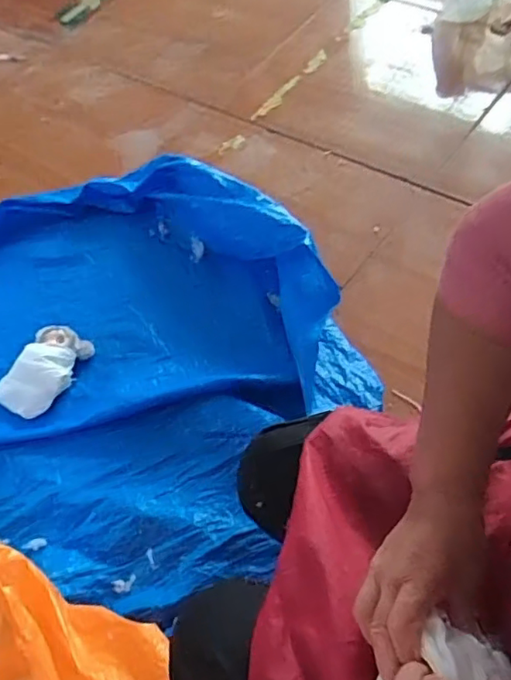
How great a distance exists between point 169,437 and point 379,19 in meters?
1.319

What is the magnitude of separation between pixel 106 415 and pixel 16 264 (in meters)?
0.444

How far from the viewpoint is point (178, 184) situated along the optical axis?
122.5 cm

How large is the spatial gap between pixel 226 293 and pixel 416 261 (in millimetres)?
372

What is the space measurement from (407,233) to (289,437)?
698 mm

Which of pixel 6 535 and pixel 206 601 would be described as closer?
pixel 206 601

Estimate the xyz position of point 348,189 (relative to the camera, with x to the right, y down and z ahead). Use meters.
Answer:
(0.201, -0.321, 1.299)

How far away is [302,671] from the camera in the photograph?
1.406 feet

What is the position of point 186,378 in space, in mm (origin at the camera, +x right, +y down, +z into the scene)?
(-121, 70, 1026)

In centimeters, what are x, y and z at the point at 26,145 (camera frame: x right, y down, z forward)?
(-55.6, -46.6, 150.7)

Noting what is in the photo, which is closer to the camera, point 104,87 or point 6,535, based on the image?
point 6,535

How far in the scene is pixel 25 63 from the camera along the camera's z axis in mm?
1740

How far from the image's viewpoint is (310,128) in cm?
142.2

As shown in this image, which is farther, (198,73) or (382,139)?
(198,73)

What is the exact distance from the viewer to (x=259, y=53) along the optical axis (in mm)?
1623

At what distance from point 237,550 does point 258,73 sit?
48.78 inches

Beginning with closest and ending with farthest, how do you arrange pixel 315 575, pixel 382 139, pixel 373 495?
pixel 315 575, pixel 373 495, pixel 382 139

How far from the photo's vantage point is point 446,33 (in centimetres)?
162.0

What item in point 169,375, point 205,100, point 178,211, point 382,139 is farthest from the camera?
point 205,100

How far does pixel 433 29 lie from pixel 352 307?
0.957 m

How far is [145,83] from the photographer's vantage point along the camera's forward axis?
1.589 meters

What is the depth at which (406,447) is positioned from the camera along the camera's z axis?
56.0cm

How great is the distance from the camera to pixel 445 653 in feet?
1.139
